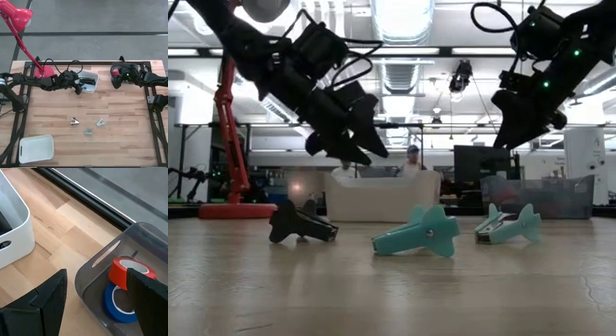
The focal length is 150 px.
would 7 inches of forward travel leave the gripper short of the tape located at x=118, y=274
Answer yes or no.

no

Side of the tape located at x=118, y=274 with respect to the end effector: left or right?

right

